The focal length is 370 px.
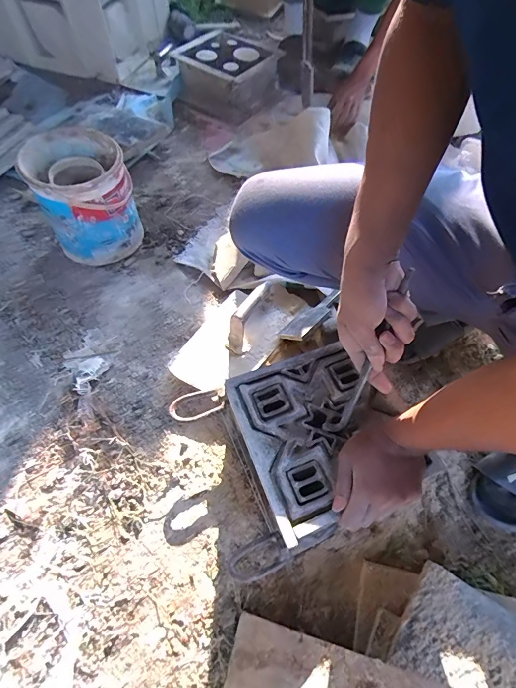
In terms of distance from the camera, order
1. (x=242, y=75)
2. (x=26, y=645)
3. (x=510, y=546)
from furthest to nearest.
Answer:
1. (x=242, y=75)
2. (x=510, y=546)
3. (x=26, y=645)

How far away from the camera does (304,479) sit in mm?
456

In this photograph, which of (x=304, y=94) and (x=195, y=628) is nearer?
(x=195, y=628)

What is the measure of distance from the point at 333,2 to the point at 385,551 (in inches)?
59.11

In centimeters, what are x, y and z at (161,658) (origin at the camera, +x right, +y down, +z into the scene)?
(-12.3, 40.6, 46.2)

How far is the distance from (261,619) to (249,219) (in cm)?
52.1

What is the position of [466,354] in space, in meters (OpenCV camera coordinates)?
(0.405, 0.021, 0.699)

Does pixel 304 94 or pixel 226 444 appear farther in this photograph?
pixel 304 94

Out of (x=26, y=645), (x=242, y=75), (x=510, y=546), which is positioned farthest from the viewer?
(x=242, y=75)

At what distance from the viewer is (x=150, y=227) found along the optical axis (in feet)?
2.925

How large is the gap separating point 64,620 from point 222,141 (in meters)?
1.111

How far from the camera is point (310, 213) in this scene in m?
0.477

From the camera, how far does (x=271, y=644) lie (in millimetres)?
442

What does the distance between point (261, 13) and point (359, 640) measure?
7.212 ft

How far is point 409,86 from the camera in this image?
1.167ft

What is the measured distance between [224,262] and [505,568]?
0.724 meters

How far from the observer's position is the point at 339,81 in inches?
45.48

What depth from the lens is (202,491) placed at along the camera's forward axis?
571mm

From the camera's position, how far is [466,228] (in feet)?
1.478

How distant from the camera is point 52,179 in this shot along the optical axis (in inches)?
28.95

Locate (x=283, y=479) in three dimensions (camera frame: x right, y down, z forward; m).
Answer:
(0.033, 0.171, 0.455)

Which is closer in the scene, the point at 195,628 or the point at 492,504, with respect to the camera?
the point at 195,628

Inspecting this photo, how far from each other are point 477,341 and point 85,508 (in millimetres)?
749
